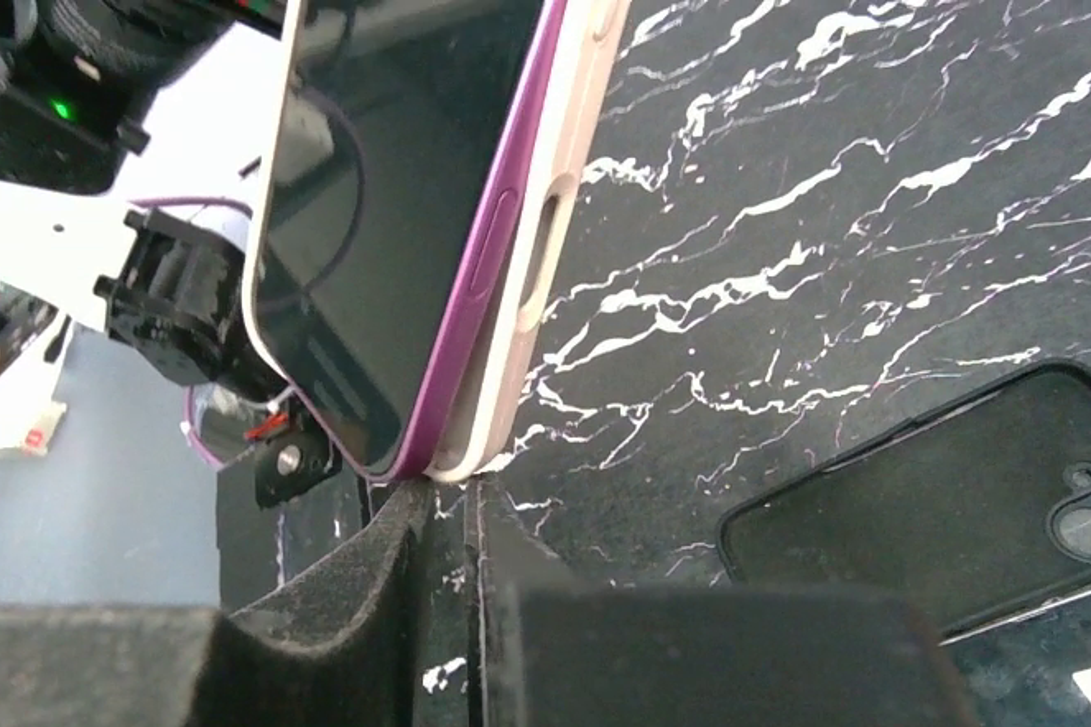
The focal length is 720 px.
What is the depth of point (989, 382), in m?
0.270
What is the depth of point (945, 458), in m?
0.274
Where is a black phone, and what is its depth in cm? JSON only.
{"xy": [1006, 502], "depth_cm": 25.7}
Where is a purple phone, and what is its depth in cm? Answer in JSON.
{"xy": [415, 94], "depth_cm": 10.8}
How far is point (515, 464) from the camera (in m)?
0.387
